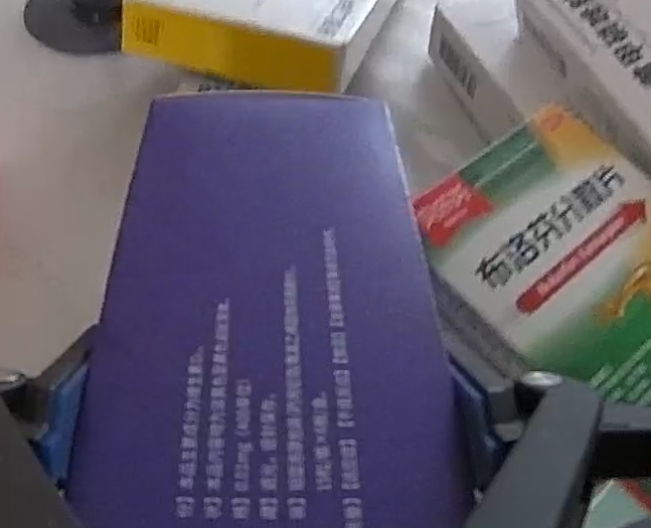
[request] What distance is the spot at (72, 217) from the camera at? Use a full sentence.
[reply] Measured from the camera, the spot at (72, 217) is 28.0 cm away.
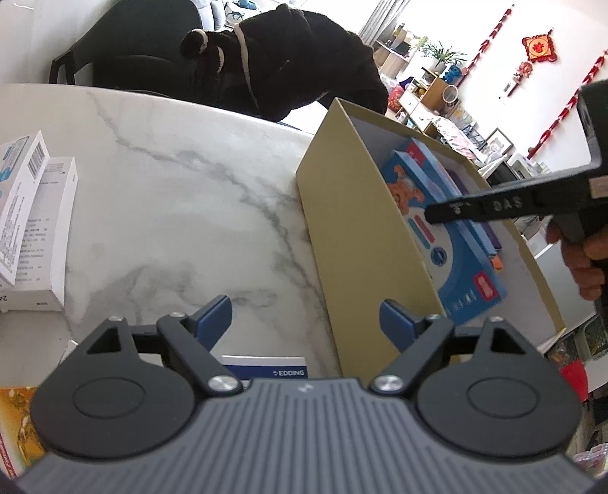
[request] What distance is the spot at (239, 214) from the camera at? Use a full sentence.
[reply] Measured from the camera, the spot at (239, 214) is 27.3 cm away.
